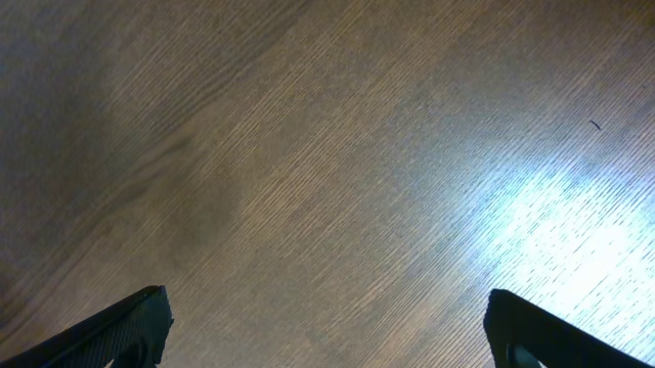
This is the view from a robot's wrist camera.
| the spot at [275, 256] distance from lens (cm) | 26.0 |
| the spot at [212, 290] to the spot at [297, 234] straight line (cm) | 8.2 |
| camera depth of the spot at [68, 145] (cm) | 26.6 |
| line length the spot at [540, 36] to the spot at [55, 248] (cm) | 41.7 |
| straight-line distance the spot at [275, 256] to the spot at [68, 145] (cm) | 19.1 |
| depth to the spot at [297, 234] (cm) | 25.9 |
